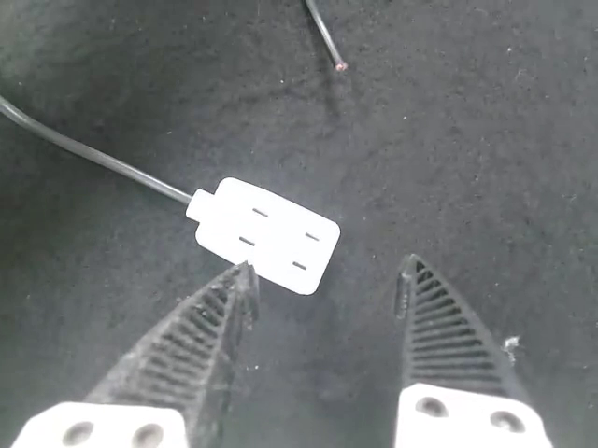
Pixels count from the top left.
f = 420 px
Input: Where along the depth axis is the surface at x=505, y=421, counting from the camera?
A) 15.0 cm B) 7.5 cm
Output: B)
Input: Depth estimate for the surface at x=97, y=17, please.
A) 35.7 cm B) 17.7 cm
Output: B)
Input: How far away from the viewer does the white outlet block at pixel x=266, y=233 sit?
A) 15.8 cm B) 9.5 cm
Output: A)
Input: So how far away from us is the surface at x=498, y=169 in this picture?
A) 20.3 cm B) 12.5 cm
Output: A)
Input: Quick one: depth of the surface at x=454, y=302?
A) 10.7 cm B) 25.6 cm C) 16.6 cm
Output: A)
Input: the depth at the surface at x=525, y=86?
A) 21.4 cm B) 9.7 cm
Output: A)
